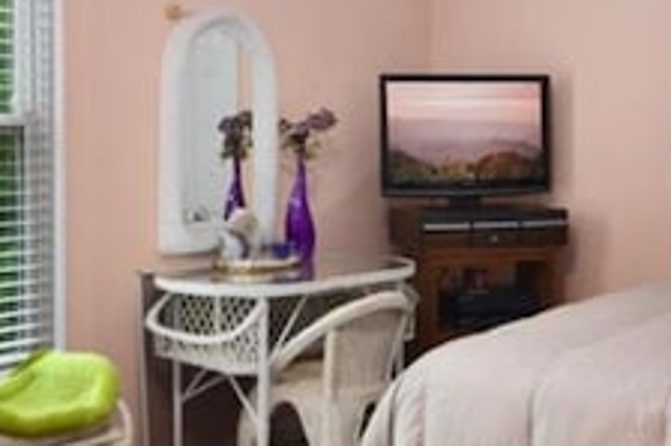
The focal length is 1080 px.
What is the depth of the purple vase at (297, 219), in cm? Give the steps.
Endpoints: (299, 155), (299, 266)
Physical size ≈ 40.3 cm
Size in pixels = 266 − 155 = 111 px
Distance = focal length × physical size / size in pixels = 1080 × 40.3 / 111 = 392.1 cm
